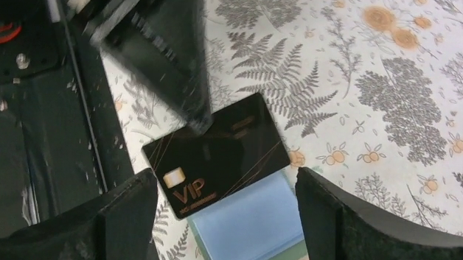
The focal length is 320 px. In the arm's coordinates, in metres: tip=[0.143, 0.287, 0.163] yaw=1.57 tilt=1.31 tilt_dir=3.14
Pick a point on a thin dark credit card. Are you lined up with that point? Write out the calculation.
Thin dark credit card: pixel (206, 165)
Going straight down, the gripper lands at: (226, 226)
Gap right in the image ≈ -0.013 m
Gap up in the image ≈ 0.021 m
Image right, in the arm's axes = (cos(yaw), sin(yaw)) = (cos(1.57), sin(1.57)) = (0.001, 1.000)
Image up, in the arm's axes = (-sin(yaw), cos(yaw)) = (-1.000, 0.001)
Move = gap right * image right + gap up * image up = -0.013 * (0.001, 1.000) + 0.021 * (-1.000, 0.001) = (-0.021, -0.013) m
Goal = tip + move = (0.143, 0.287) + (-0.021, -0.013) = (0.122, 0.274) m
Distance to move = sqrt((-0.021)^2 + (-0.013)^2) = 0.025 m
Lined up (within 0.02 m)? 0.025 >= 0.02, so no
